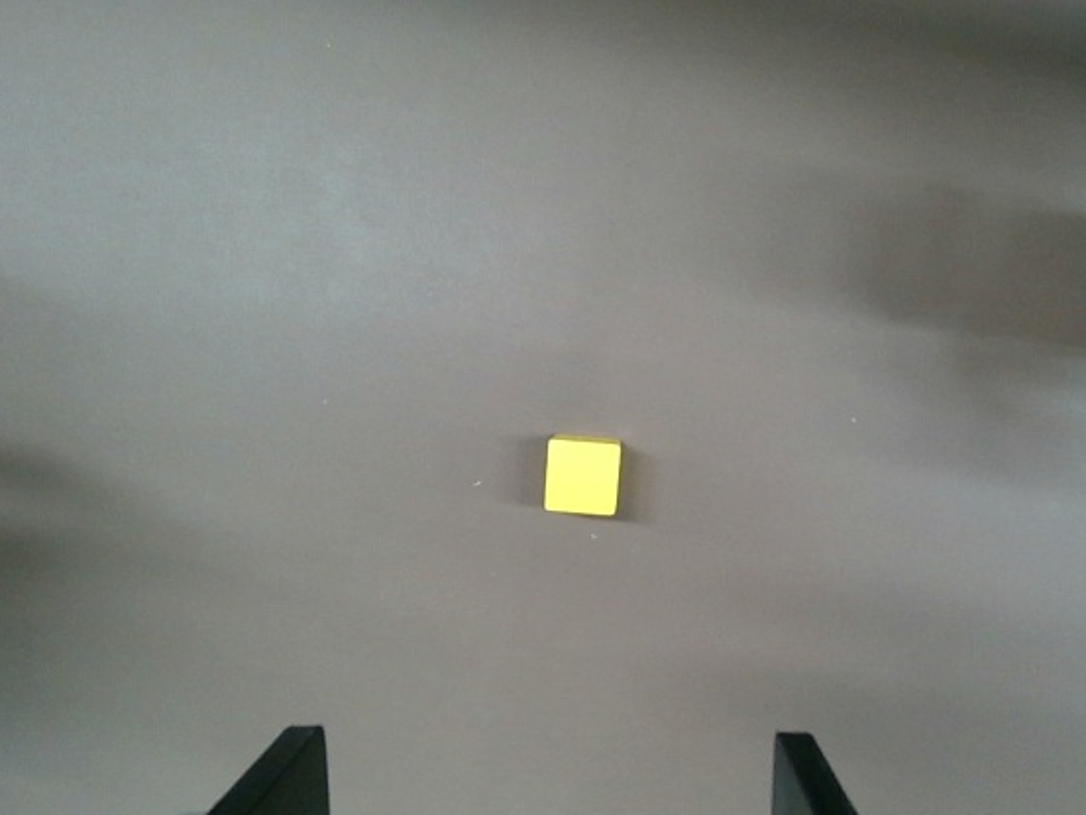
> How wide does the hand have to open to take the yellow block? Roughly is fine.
About 5 cm
